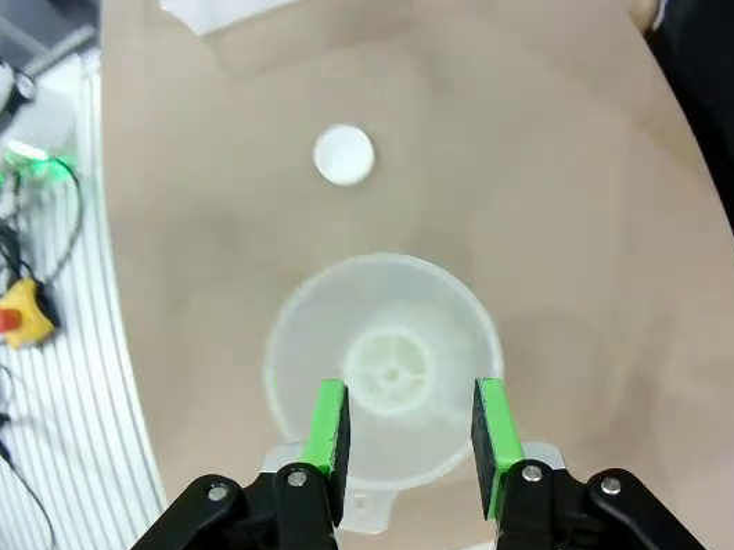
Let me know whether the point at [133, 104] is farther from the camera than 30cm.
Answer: yep
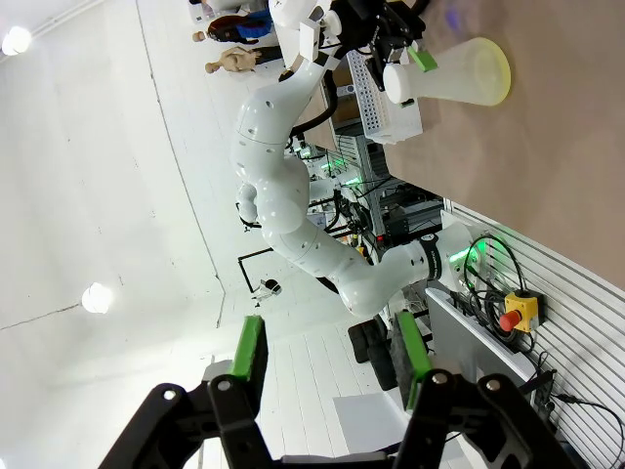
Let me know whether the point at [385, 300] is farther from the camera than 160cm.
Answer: nope
